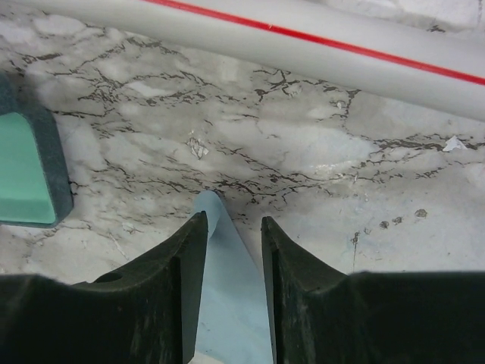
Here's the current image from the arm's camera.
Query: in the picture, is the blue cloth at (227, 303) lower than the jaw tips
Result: Yes
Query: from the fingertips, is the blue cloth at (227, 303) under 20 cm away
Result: Yes
